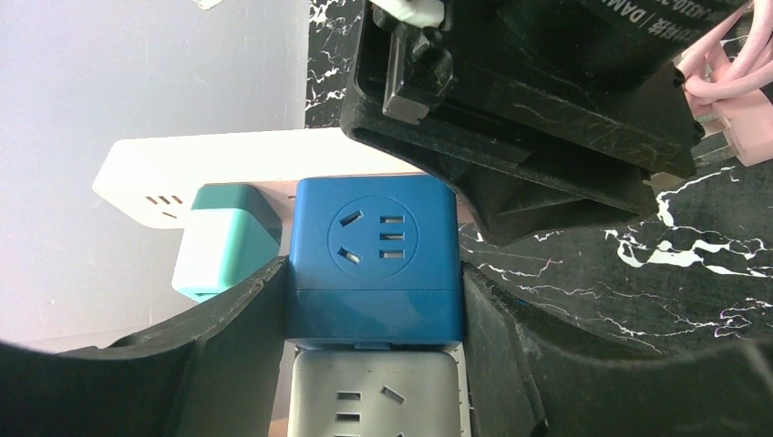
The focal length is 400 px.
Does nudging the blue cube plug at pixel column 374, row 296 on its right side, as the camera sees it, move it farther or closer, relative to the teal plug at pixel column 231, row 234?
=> closer
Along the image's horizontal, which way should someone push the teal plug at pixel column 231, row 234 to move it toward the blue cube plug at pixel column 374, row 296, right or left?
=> right
